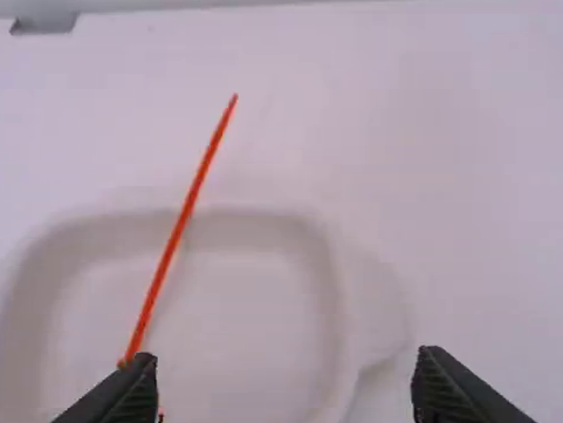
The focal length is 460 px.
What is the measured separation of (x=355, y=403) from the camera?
0.245 meters

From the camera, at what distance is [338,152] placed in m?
0.348

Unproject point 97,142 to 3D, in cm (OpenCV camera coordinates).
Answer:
(-14.6, -5.5, 36.6)

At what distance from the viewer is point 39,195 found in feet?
1.108

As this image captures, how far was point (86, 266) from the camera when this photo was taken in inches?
11.55

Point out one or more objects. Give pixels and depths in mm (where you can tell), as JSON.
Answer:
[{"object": "dish", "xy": [355, 295], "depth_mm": 247}, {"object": "fastened cable tie", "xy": [182, 219]}]

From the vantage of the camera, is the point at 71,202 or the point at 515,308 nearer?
the point at 515,308

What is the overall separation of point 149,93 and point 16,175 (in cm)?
12.5

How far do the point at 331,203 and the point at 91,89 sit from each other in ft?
0.788

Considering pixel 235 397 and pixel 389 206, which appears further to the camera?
pixel 389 206

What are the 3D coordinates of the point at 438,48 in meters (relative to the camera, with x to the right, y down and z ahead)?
(0.143, -0.149, 0.415)

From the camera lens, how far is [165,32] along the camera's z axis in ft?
1.470

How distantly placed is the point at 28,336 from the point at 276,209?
0.158m

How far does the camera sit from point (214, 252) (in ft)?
0.983

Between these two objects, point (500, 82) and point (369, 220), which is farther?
point (500, 82)

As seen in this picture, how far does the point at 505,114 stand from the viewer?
0.364 metres

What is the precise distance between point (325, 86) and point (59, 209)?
0.764 feet

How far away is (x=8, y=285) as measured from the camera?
0.827ft
